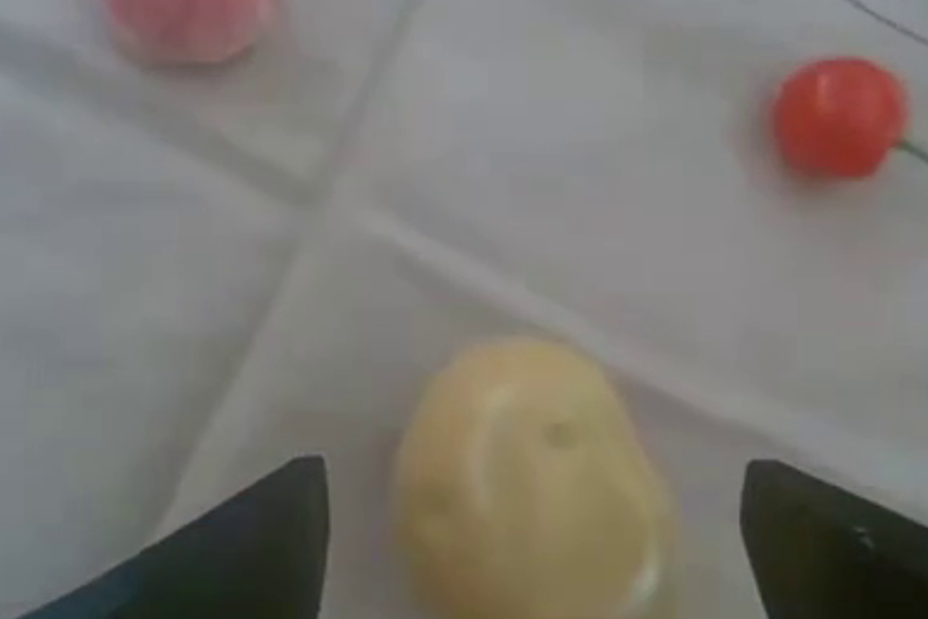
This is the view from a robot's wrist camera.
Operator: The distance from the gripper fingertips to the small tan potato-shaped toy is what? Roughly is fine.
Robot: 8 mm.
